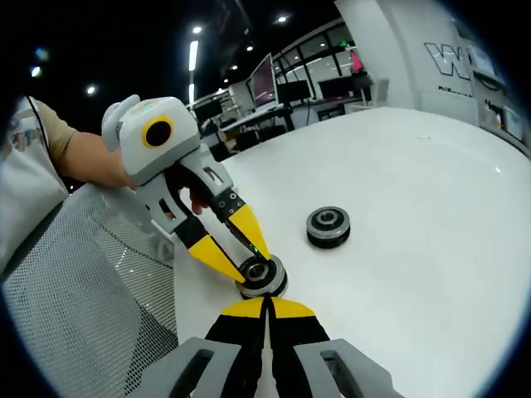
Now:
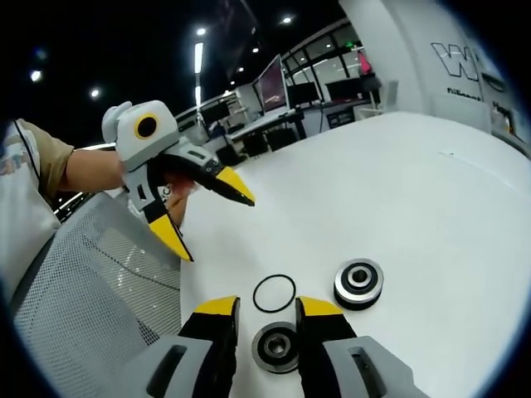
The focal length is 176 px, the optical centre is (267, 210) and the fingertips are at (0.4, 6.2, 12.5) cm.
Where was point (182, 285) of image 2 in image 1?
[175, 266]
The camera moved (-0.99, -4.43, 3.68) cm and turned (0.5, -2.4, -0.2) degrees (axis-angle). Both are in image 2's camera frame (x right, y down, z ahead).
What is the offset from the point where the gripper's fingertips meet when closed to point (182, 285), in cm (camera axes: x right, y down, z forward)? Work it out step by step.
Same point in image 1: (175, 266)
Lens distortion: too large to triangulate
Depth by eye ≈ 20.4 cm
Right of the camera ≈ -11.7 cm
Down from the camera ≈ 10.3 cm
Offset = (right, down, depth) - fingertips = (-11.7, 10.3, 20.4) - (0.4, 6.2, 12.5) = (-12.1, 4.1, 7.9) cm
Between the fingers? no
